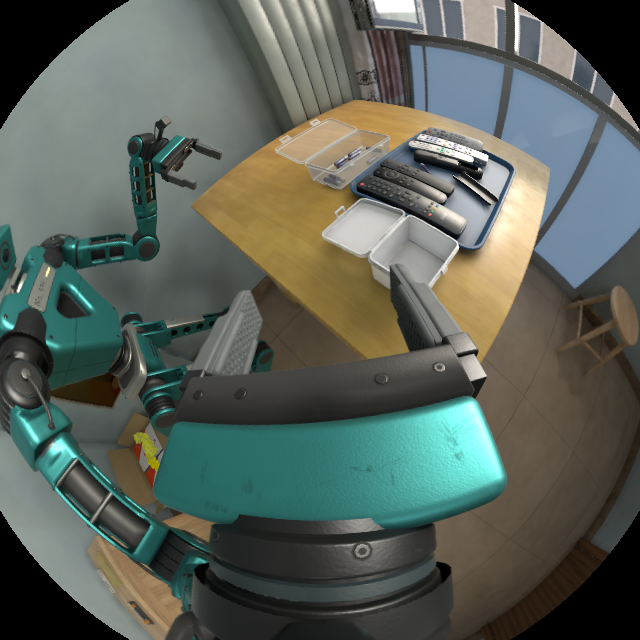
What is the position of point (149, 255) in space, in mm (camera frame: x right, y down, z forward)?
(-491, -186, 498)

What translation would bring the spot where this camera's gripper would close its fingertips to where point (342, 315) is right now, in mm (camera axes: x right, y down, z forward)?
(31, 12, 161)

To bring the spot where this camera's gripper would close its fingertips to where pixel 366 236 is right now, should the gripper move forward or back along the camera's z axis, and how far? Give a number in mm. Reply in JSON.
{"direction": "forward", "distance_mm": 149}

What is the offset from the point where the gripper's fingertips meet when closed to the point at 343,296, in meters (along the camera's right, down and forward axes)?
(0.033, -0.016, 0.170)

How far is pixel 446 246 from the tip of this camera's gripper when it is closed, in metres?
0.230

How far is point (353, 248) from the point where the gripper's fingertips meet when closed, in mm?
174

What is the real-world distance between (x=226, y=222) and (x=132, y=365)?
41.2 centimetres

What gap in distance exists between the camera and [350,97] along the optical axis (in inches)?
24.19

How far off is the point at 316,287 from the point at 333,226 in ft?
0.332

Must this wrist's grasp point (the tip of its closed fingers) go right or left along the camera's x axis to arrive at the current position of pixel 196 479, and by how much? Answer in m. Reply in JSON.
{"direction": "left", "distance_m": 0.033}

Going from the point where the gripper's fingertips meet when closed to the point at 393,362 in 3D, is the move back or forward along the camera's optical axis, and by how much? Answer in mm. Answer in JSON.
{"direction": "back", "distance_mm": 89}

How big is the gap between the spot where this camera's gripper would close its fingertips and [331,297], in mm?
176

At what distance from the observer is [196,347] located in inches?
44.33

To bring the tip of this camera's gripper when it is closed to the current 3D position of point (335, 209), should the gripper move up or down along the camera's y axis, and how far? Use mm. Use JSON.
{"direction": "up", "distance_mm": 190}

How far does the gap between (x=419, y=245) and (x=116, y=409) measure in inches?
60.06

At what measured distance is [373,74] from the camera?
505mm

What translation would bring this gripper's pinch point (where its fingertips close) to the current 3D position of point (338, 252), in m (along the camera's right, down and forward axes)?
(0.029, -0.091, 0.199)

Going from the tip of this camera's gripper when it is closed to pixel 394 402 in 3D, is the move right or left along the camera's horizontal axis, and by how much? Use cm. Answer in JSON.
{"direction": "right", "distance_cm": 1.8}

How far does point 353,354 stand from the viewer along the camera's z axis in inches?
40.98

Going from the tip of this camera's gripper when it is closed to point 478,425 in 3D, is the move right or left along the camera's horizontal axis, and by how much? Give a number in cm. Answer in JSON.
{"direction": "right", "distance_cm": 3.7}
